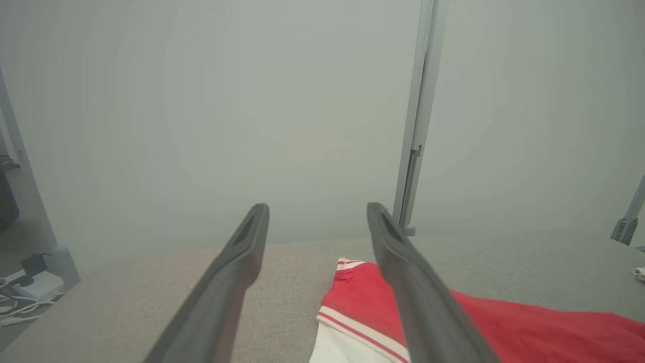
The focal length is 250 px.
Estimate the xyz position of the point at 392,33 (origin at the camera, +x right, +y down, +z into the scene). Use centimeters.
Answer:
(17.5, -40.4, 61.0)

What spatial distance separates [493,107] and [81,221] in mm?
1200

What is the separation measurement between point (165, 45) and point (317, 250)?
1.850ft

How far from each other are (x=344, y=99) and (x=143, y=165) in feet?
1.778

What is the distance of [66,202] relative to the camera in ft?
2.001

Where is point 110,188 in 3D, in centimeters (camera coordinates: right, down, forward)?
(-54.9, -1.3, 61.9)

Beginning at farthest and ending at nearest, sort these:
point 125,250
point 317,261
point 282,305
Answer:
point 125,250, point 317,261, point 282,305

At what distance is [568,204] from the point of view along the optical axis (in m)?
0.881

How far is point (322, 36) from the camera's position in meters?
0.587

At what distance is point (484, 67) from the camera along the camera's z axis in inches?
26.37

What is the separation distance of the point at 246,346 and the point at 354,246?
0.836ft

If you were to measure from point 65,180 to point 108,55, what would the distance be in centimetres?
33.0

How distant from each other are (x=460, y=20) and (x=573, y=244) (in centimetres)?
59.0

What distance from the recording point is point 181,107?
0.588m

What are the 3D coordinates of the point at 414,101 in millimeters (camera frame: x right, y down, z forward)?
(255, -257, 681)

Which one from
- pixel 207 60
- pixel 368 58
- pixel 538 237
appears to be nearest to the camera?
pixel 538 237

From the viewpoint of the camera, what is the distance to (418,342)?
61 mm

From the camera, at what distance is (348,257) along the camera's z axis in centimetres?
41.7

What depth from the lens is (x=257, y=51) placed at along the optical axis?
57.6 cm

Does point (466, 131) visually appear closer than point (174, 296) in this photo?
No

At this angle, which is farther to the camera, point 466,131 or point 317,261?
point 466,131

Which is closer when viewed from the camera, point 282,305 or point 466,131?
point 282,305

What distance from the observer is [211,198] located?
2.216 ft
